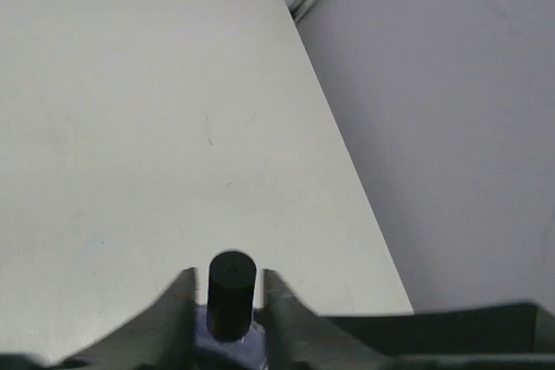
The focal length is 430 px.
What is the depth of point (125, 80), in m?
0.584
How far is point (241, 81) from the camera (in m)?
0.703
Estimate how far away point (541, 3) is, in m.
0.572
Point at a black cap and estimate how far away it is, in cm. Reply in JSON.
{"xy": [233, 268], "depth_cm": 13.4}
